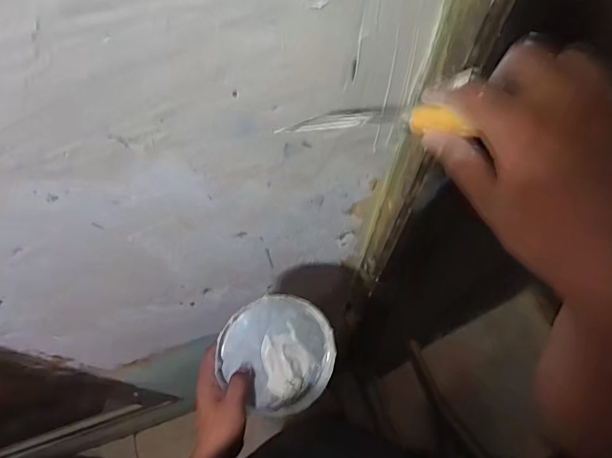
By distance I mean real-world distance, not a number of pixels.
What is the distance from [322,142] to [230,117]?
4.12 inches

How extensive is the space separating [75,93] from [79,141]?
0.049m

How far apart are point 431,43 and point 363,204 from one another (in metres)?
0.265

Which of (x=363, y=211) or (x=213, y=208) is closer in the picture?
(x=213, y=208)

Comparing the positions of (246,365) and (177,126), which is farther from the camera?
(246,365)

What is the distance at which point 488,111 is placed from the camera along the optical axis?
0.678 feet

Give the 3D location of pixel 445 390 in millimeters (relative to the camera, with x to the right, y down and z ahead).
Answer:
(270, 314, 803)

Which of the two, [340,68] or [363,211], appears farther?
[363,211]

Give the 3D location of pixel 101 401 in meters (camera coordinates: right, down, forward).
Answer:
(-0.779, 0.660, 1.579)

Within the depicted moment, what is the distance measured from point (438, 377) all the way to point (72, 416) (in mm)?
1406

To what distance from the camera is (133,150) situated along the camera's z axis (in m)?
0.346

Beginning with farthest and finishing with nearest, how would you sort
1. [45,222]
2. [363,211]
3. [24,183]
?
1. [363,211]
2. [45,222]
3. [24,183]

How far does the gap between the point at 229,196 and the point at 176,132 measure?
0.388 ft

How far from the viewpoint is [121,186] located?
37.8 centimetres

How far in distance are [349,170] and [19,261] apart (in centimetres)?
37.1

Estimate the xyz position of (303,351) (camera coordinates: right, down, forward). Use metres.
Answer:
(-0.004, 0.162, 0.545)

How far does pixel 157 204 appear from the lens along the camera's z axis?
41.5cm

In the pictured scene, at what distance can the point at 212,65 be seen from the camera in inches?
11.75

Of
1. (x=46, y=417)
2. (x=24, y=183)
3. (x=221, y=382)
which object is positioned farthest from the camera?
(x=46, y=417)

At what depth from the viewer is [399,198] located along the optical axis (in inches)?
20.53

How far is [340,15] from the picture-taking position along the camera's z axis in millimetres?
296

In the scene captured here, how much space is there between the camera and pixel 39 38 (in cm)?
24.2

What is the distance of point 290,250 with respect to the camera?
2.083 feet
